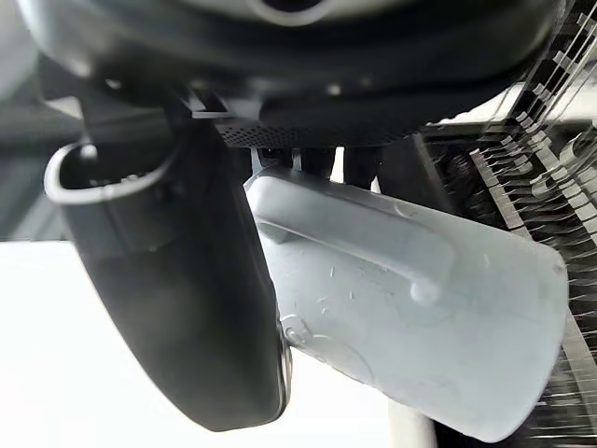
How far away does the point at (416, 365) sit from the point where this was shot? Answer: 0.078m
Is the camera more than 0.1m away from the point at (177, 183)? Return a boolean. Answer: False
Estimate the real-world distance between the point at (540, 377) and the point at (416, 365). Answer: 0.031m
